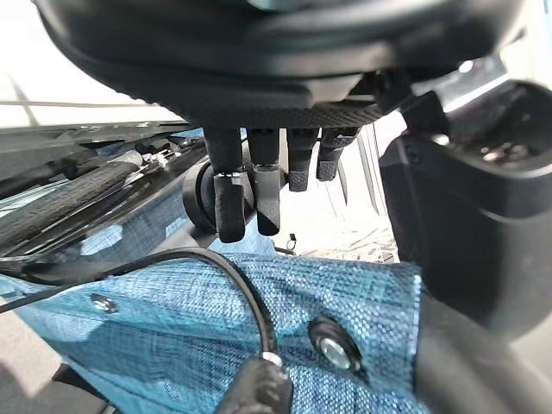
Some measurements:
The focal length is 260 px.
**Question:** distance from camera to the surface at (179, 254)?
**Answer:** 128mm

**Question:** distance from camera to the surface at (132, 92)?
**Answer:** 62mm

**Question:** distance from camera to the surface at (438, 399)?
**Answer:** 64mm

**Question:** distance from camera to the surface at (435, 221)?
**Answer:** 69mm

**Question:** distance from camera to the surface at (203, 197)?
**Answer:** 164mm

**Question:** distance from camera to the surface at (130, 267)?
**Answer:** 142mm

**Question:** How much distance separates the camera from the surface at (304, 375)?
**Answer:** 100mm

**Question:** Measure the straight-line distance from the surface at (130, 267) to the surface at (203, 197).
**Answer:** 56mm

